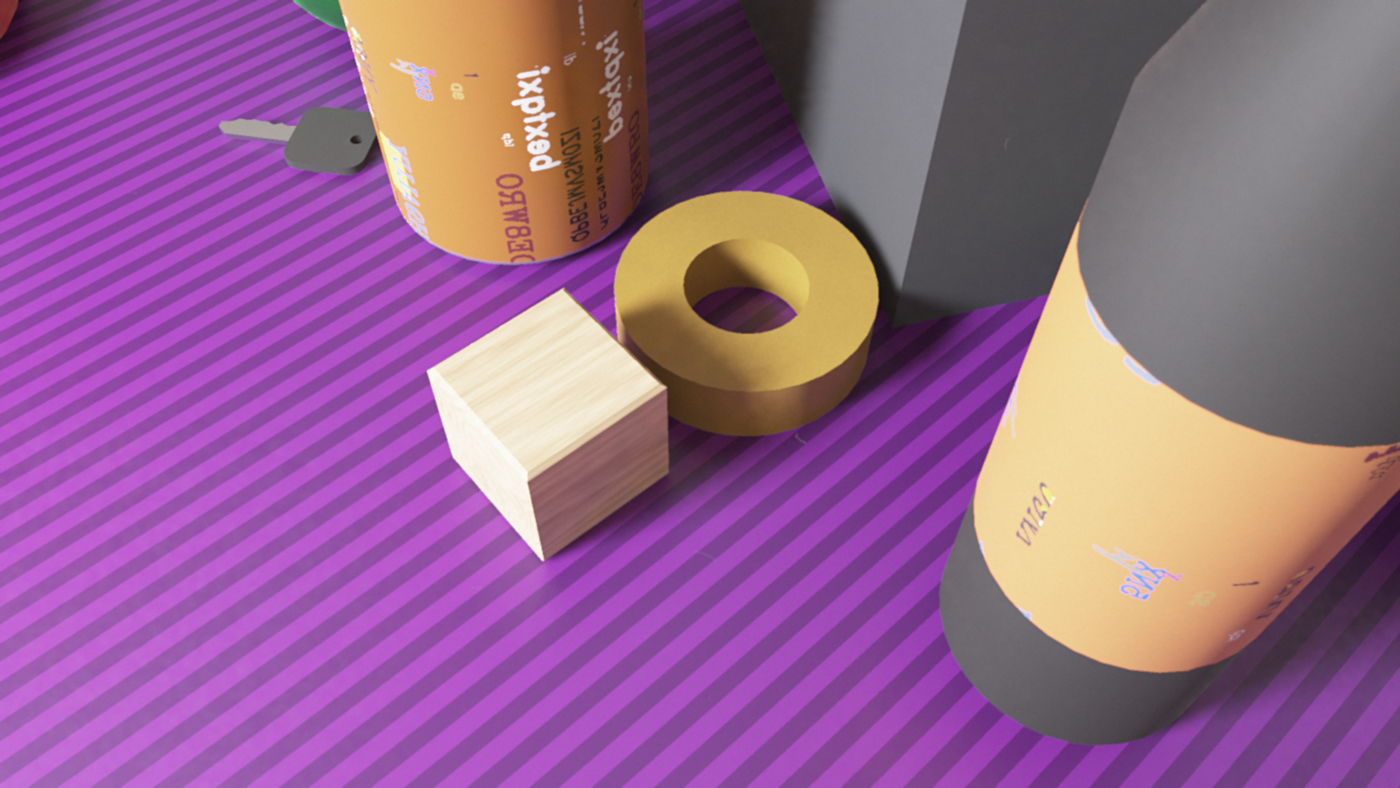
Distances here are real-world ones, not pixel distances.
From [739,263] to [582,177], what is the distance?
4.7 centimetres

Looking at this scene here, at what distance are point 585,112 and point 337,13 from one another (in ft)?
0.357

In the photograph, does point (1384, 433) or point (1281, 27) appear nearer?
point (1281, 27)

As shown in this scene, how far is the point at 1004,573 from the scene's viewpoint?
21.9cm

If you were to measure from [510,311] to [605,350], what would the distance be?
6.4 centimetres

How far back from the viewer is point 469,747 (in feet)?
0.800

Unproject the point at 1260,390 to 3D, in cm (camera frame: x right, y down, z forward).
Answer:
(7.1, 0.0, 14.8)

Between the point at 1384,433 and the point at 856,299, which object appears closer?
the point at 1384,433

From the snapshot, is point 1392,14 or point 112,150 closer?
point 1392,14

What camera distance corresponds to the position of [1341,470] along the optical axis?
0.156 meters

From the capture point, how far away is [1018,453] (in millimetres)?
201

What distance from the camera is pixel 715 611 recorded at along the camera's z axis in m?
0.262

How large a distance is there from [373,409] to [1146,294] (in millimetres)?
201

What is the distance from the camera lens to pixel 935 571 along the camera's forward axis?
0.882 ft

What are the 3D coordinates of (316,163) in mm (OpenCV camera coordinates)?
(-113, -68, 342)

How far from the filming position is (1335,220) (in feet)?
0.425

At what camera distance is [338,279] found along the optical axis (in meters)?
0.319

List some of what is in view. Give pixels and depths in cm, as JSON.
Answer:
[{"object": "cube", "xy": [554, 421], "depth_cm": 24.7}]
